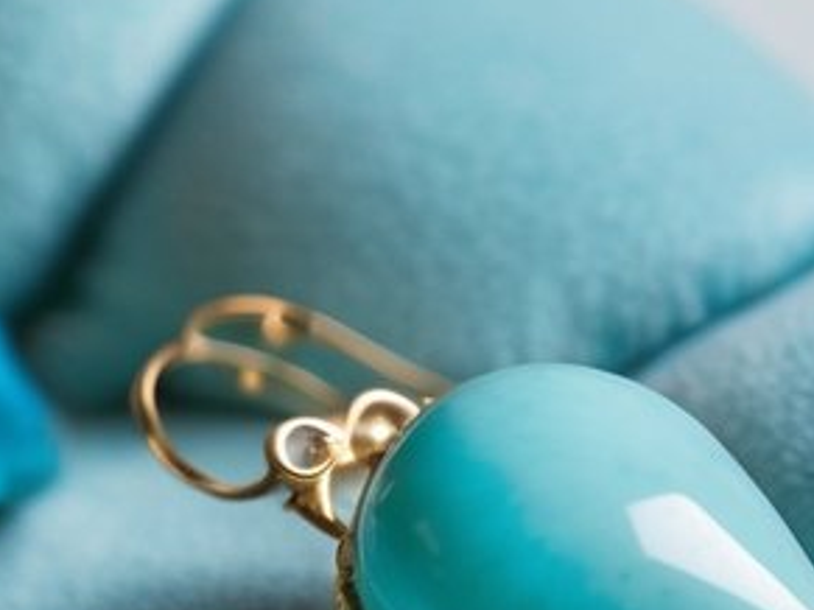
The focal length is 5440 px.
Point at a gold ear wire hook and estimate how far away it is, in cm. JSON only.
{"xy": [264, 379], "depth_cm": 27.7}
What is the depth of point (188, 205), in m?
0.29
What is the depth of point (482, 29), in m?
0.29
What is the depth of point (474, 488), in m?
0.25
